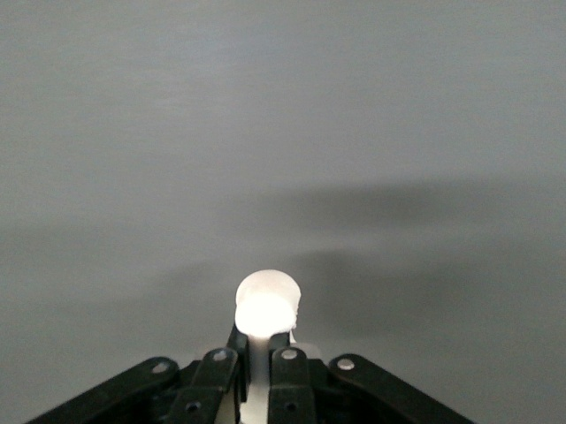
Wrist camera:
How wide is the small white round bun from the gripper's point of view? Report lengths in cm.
2.6 cm.

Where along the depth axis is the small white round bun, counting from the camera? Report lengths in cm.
13.8 cm.

